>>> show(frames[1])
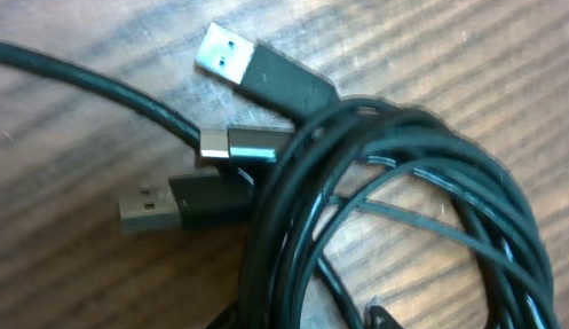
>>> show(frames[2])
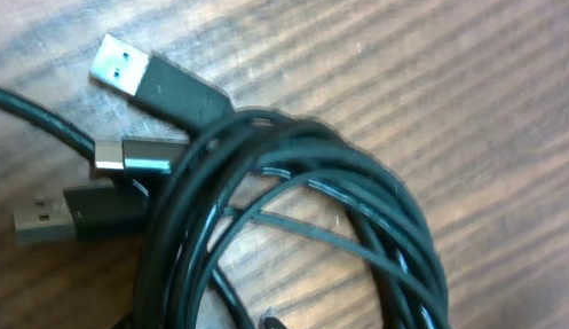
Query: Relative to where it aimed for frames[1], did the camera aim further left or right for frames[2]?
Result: right
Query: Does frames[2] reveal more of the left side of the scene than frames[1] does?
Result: no
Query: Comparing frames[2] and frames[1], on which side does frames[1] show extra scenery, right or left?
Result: left
